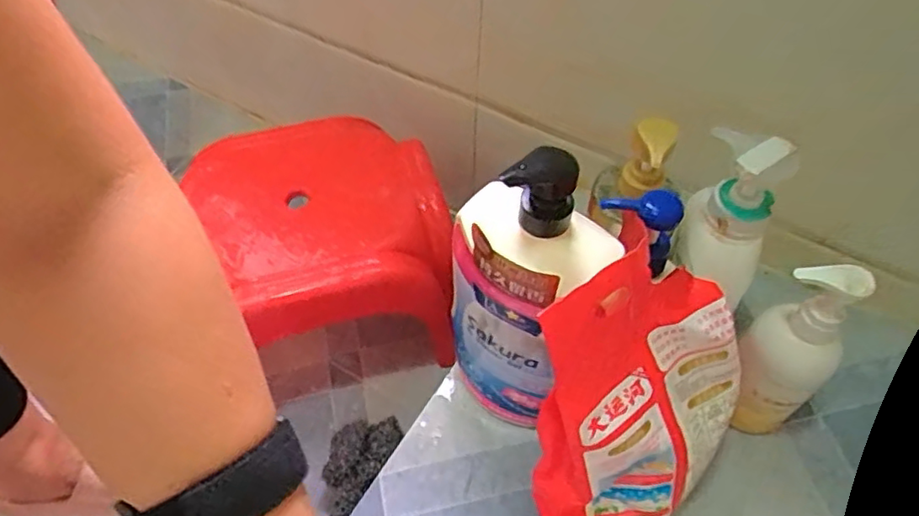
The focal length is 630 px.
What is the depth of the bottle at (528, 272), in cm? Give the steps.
Endpoints: (577, 161), (463, 381)
True size ≈ 19.8 cm
Apparent size = √((577 - 463)² + (381 - 161)²) = 248 px
Depth = focal length × true size / apparent size = 630 × 19.8 / 248 = 50.3 cm
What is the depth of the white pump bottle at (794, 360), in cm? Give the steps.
Endpoints: (860, 265), (731, 425)
True size ≈ 17.0 cm
Apparent size = √((860 - 731)² + (425 - 265)²) = 206 px
Depth = focal length × true size / apparent size = 630 × 17.0 / 206 = 52.0 cm
